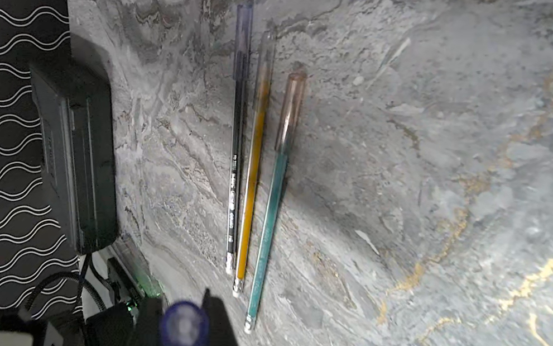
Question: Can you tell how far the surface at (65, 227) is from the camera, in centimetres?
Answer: 50 centimetres.

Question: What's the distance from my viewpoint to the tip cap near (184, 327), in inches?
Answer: I'd estimate 3 inches.

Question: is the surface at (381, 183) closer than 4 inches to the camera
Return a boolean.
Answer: False

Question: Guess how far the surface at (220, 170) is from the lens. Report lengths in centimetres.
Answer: Roughly 30 centimetres from the viewpoint.

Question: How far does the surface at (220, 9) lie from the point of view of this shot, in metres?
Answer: The camera is 0.26 metres from the surface at (220, 9).

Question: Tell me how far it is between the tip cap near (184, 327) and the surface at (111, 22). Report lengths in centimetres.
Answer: It comes to 40 centimetres.

